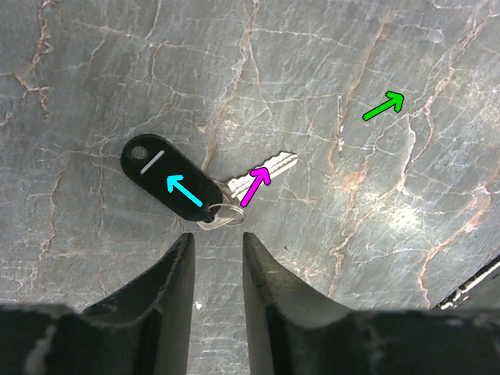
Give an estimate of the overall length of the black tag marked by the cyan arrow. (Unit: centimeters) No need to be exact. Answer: ~5 centimetres
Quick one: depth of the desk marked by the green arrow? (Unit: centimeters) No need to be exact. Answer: ~14 centimetres
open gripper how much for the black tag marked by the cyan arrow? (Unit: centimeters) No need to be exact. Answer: ~2 centimetres
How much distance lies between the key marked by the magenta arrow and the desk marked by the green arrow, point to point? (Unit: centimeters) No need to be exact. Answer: ~6 centimetres
